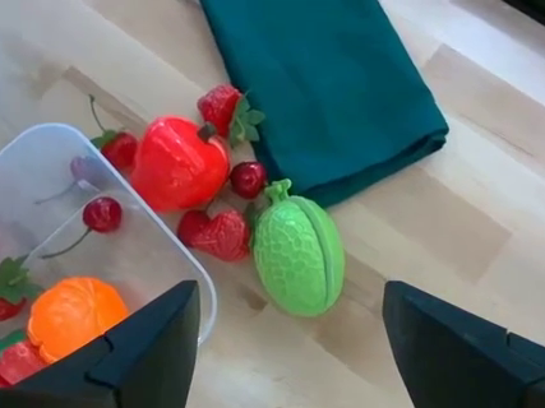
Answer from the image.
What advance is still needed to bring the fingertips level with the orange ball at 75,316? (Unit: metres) 0.095
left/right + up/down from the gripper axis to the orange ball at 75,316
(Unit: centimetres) left by 11.2; down by 6.6
